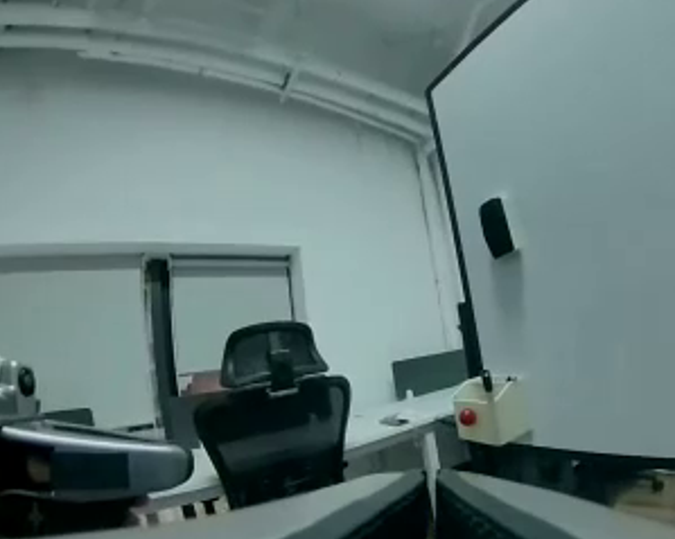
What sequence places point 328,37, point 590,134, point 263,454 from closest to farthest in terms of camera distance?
point 590,134
point 263,454
point 328,37

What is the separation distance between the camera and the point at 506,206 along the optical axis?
1.951ft

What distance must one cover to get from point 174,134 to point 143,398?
150.8cm

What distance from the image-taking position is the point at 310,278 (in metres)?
2.19

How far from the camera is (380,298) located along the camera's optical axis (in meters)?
2.37

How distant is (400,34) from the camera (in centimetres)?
256.4

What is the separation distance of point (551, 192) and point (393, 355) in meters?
1.93

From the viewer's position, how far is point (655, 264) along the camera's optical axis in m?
0.33

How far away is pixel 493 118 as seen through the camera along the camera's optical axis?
0.62 m

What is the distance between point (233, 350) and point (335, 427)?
447 mm

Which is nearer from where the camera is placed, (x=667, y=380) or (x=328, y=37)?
(x=667, y=380)

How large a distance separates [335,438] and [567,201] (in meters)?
1.08

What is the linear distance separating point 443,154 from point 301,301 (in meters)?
1.54

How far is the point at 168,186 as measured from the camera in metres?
1.96

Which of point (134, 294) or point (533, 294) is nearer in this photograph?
point (533, 294)

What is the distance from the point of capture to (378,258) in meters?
2.45

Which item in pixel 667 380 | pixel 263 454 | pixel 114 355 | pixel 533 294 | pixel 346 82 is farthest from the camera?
pixel 346 82

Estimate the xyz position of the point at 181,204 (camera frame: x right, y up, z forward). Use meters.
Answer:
(-0.894, 0.376, 1.970)

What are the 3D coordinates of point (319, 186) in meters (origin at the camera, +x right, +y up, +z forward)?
(-0.133, 0.574, 2.388)

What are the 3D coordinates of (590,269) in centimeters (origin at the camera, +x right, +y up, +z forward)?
(38.4, 0.8, 43.1)

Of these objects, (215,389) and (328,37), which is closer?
(215,389)

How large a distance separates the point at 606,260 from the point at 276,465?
3.710 ft

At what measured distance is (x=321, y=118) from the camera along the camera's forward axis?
2.54 m
